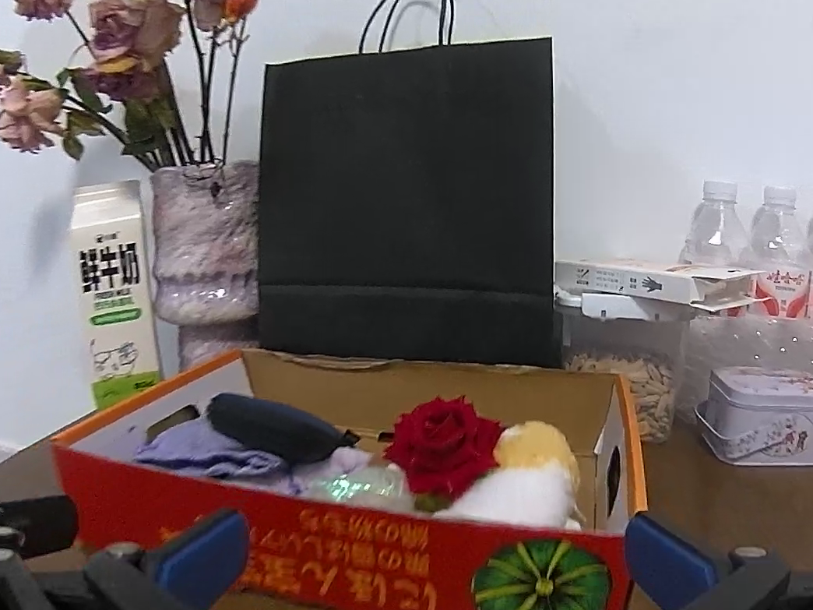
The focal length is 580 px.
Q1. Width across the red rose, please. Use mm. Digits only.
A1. 49

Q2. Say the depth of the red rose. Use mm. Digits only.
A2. 289

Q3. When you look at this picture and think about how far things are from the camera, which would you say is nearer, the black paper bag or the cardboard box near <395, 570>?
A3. cardboard box

